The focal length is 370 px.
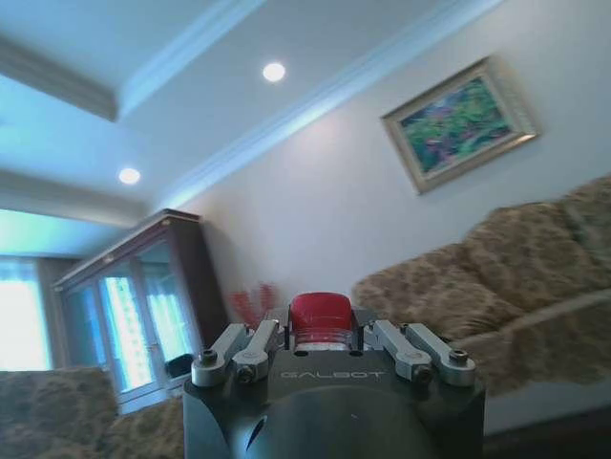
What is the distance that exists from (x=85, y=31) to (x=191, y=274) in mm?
1743

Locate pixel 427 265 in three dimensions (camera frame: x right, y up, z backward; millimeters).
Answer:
(746, -195, -2196)

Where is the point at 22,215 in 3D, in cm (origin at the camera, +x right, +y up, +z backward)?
(-209.6, 12.5, -279.1)

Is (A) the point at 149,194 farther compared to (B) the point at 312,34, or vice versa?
(A) the point at 149,194

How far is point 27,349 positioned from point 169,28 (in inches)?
115.00

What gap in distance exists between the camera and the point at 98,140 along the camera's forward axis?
2.664m

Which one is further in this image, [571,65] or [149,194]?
[149,194]

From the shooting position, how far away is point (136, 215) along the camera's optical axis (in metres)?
3.692

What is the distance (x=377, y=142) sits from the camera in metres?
2.730

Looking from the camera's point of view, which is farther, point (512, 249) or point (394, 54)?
point (394, 54)

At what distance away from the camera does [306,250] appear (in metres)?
2.883

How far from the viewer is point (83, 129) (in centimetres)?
252.6

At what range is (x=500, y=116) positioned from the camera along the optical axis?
2371mm

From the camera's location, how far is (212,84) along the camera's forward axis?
255.8 cm

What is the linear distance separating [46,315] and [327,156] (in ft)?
9.685

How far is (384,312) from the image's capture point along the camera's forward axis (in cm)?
221.0

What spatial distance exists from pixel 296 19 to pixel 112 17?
105.0 centimetres

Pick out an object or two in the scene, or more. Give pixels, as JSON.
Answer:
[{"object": "red cap", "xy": [321, 311]}]
